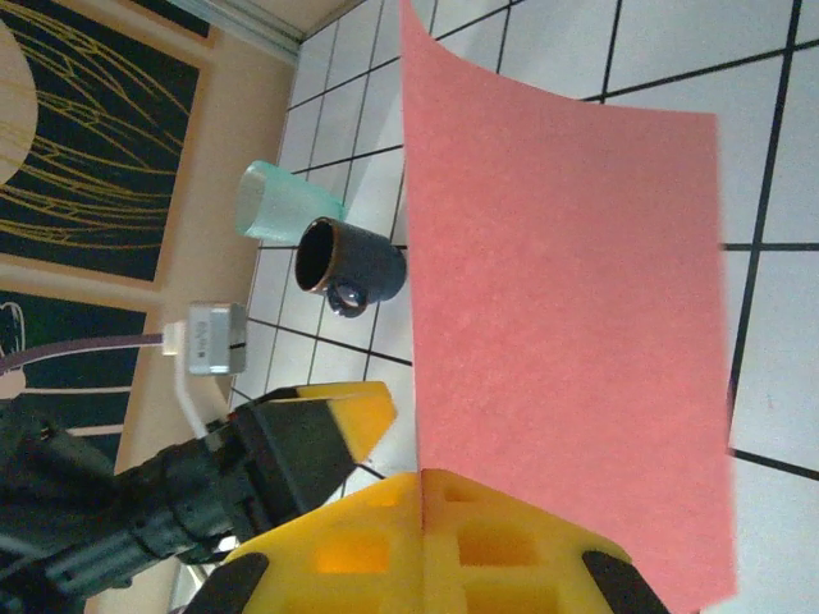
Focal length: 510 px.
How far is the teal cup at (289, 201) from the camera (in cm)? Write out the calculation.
Physical span ≈ 7.0 cm
Endpoints: (270, 241), (300, 179)
Apparent span = √((300 − 270)² + (241 − 179)²) = 69 px
Distance from the camera = focal length × physical span ÷ apparent span = 510 × 7.0 ÷ 69 = 51.7 cm
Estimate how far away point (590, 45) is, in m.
0.340
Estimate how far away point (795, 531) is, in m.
0.217
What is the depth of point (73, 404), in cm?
65.1
